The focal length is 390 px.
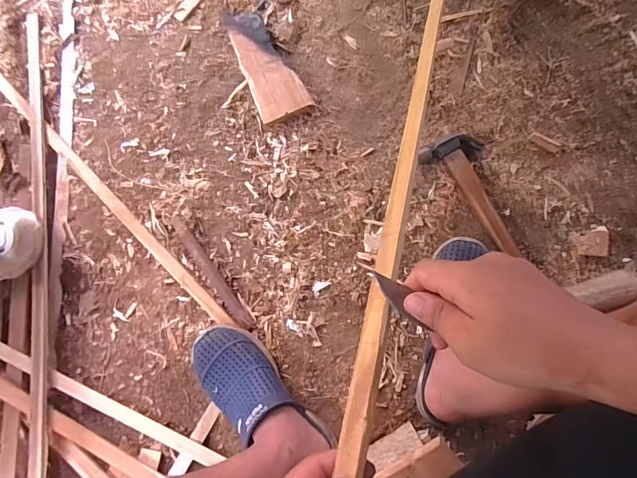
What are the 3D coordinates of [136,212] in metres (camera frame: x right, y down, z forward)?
(-0.294, -0.043, 0.630)

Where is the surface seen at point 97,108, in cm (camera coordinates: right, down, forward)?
(-37.5, -22.2, 66.4)

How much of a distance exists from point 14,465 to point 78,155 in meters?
0.488

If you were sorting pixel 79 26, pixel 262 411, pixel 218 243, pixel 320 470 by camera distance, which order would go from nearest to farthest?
pixel 320 470 → pixel 262 411 → pixel 218 243 → pixel 79 26

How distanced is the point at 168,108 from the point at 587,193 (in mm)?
680

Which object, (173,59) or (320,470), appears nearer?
(320,470)

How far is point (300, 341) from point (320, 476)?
1.107ft

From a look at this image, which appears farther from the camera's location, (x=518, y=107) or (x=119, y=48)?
(x=119, y=48)

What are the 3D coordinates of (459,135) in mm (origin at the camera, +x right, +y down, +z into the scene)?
(217, -159, 590)

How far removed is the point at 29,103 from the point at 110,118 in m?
0.141

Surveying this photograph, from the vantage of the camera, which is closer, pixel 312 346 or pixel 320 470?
pixel 320 470

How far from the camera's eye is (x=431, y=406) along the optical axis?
0.509m

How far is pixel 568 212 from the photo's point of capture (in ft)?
1.887

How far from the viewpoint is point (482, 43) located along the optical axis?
621mm

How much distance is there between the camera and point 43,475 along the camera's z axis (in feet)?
1.895

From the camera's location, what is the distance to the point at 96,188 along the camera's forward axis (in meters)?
0.641

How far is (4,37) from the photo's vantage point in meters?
0.681

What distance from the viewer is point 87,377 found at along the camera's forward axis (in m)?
0.616

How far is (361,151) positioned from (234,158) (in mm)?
207

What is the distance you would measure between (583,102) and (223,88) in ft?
1.904

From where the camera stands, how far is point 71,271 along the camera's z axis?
2.093ft

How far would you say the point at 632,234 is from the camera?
57.3cm

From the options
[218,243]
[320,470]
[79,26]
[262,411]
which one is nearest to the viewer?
[320,470]
